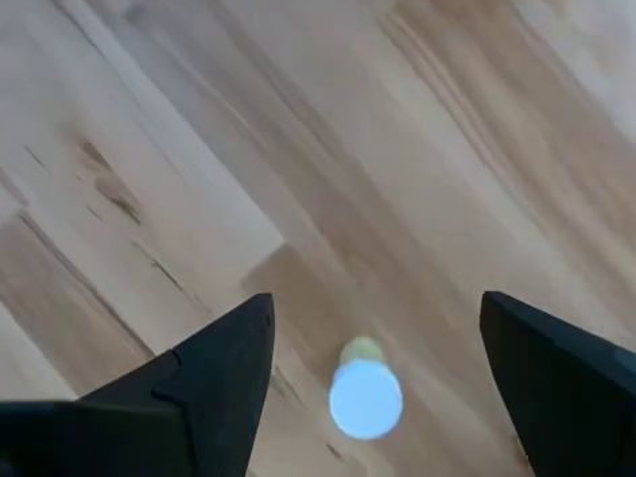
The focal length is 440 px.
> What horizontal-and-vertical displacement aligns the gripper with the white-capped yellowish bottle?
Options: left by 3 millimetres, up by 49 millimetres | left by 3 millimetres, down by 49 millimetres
left by 3 millimetres, down by 49 millimetres
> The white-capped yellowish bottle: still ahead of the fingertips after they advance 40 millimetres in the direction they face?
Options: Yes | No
No
